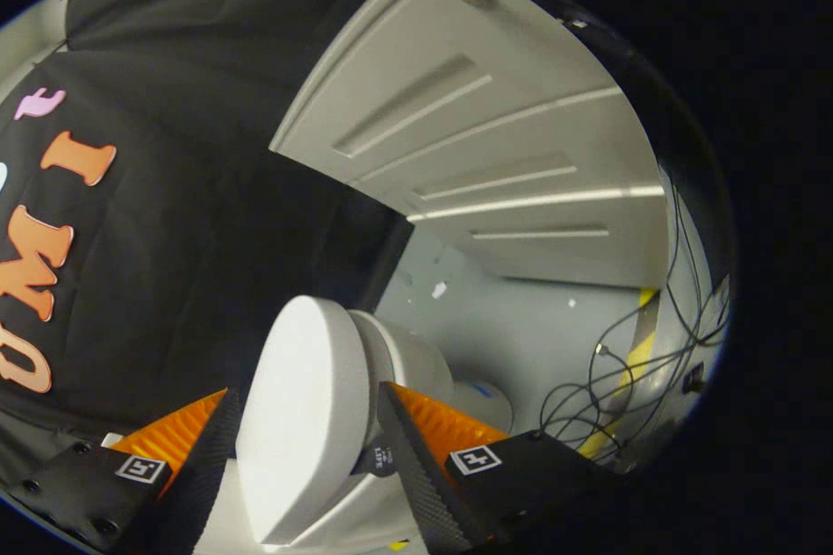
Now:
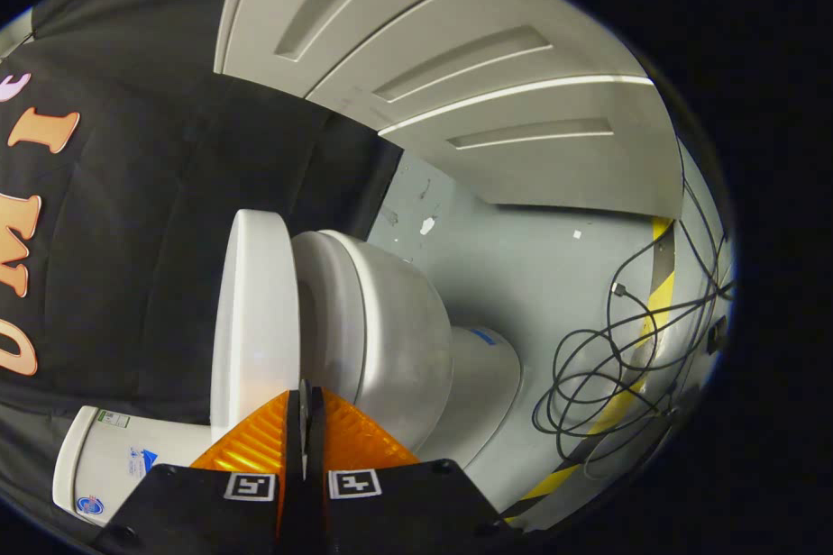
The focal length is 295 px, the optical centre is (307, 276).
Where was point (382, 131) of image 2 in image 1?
[410, 217]
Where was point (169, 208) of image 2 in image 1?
[198, 257]
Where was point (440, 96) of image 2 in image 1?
[468, 198]
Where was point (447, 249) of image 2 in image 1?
[456, 310]
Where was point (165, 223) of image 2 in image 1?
[194, 271]
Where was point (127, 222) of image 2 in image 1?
[157, 266]
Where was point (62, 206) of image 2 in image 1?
[94, 241]
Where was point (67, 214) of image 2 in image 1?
[98, 249]
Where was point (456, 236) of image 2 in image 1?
[465, 300]
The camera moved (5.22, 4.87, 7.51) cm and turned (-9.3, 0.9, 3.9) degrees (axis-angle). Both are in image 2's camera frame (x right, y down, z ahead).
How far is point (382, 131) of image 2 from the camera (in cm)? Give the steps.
Match in image 1: (410, 217)
Lens distortion: too large to triangulate
Depth by eye: about 41.4 cm
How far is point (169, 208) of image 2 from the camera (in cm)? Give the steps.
Match in image 1: (198, 257)
Lens distortion: too large to triangulate
Depth by eye: about 86.8 cm
